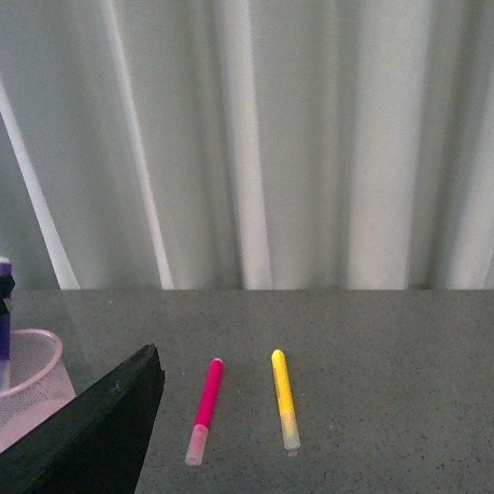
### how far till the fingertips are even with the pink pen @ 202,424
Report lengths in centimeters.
21.2 cm more.

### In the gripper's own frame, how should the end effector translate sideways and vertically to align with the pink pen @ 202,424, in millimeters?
Move the gripper 101 mm left and 282 mm down.

